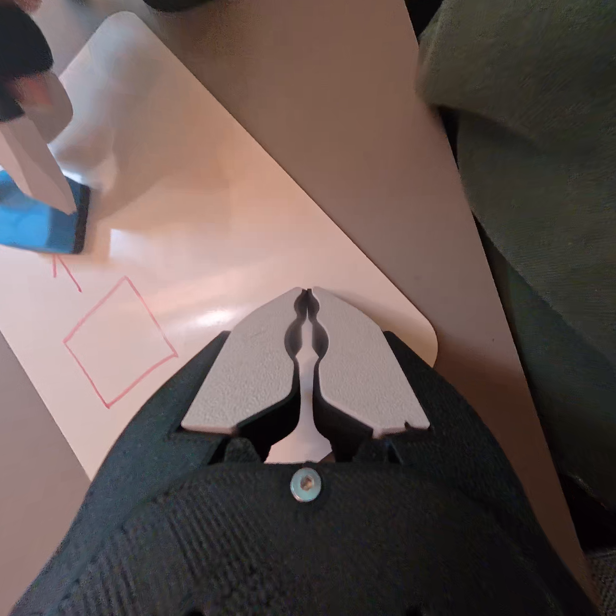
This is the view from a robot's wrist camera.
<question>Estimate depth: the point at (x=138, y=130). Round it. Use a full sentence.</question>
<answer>The photo places the point at (x=138, y=130) at a depth of 7 inches.</answer>
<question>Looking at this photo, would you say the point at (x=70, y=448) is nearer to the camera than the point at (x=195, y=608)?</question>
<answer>no</answer>
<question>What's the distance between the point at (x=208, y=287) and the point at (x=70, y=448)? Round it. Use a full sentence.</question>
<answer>The distance separating the point at (x=208, y=287) and the point at (x=70, y=448) is roughly 6 inches.</answer>
